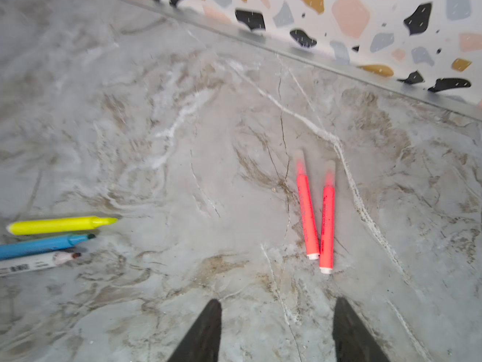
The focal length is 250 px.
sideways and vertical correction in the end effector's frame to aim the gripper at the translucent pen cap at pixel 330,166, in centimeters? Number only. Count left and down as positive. -6.9, 5.5
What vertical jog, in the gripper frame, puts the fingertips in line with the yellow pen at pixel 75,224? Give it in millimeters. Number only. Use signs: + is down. 97
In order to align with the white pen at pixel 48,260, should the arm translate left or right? left
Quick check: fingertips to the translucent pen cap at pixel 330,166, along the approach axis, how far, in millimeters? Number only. 240
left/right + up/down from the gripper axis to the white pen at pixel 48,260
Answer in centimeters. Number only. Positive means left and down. 26.4, 12.2
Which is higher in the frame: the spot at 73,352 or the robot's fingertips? the robot's fingertips
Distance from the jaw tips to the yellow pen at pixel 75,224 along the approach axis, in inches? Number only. 6.9
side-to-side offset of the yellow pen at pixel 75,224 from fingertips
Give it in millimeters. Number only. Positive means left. 247
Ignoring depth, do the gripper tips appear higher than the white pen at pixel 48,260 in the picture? no
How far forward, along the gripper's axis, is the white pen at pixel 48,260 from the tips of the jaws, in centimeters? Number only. 14.3
